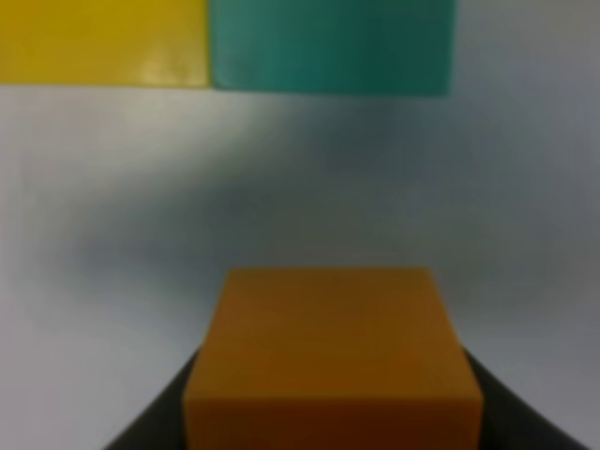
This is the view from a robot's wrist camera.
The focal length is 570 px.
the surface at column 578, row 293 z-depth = 0.172 m
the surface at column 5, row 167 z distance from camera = 0.157 m
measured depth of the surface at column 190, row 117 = 0.154 m
